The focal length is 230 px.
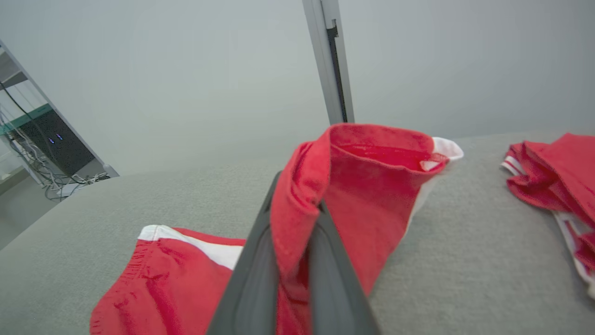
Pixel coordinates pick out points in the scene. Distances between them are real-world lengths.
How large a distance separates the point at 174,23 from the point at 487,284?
702mm

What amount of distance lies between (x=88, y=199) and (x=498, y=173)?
660 millimetres

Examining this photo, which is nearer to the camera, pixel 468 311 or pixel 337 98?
pixel 468 311

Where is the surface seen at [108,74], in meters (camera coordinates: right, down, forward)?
(-0.571, -0.271, 0.661)

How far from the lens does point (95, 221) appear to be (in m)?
0.35

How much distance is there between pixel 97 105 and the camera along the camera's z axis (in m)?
0.75

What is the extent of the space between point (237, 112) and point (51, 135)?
1.84 meters

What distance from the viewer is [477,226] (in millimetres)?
179

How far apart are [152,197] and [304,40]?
0.43 metres

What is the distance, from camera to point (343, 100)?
564 millimetres

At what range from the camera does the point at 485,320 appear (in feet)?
0.43

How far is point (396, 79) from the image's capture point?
0.49m

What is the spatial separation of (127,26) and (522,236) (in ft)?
2.71

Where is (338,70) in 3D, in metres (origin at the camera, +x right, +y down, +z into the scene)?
(0.094, -0.217, 0.523)

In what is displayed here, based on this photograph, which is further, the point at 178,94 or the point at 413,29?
the point at 178,94

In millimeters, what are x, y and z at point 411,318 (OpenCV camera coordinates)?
(73, 99, 141)

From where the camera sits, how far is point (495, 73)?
1.442ft

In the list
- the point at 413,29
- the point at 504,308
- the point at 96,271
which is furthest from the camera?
the point at 413,29

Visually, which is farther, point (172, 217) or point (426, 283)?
point (172, 217)

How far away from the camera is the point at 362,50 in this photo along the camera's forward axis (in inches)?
18.72

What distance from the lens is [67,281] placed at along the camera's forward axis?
0.25m

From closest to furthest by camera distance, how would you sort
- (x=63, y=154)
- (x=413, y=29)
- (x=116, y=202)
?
(x=116, y=202), (x=413, y=29), (x=63, y=154)

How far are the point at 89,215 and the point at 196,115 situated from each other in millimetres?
390
